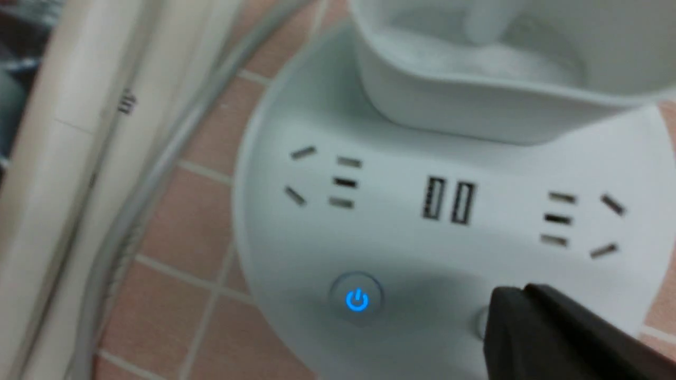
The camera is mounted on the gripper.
Looking at this photo, what's the depth of the spot at 489,175? Measure in centimeters. 14.0 cm.
From where the camera stands, is the spot at 543,328 or the spot at 354,219 closer? The spot at 543,328.
Can you see the blue button? Reply YES or NO. YES.
